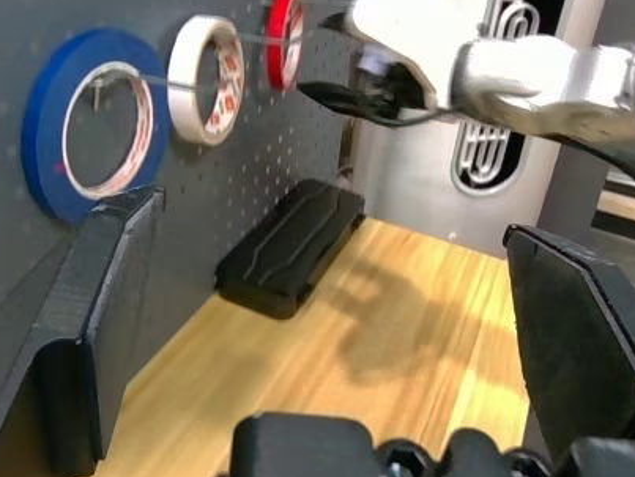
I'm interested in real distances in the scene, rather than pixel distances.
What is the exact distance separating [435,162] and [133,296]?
36.39 inches

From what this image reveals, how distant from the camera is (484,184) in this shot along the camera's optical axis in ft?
3.232

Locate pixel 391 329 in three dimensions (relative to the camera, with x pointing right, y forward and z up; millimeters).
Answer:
(65, 560, -81)

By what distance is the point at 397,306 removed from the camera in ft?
1.920

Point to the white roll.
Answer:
(205, 81)

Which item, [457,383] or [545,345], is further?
[457,383]

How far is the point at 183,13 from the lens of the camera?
402mm

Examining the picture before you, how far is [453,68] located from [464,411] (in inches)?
10.13

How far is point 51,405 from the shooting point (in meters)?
0.086

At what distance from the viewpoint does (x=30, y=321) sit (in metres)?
0.084

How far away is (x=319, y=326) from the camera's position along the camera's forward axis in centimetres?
56.3

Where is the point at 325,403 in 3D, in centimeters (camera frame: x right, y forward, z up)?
(0.5, 49.0, -12.8)

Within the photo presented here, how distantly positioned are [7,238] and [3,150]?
0.046m

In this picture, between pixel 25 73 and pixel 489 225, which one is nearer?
pixel 25 73

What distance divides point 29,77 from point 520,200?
0.820 meters

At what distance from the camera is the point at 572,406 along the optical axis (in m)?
0.095

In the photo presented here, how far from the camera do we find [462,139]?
95.5cm

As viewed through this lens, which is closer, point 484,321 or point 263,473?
point 263,473
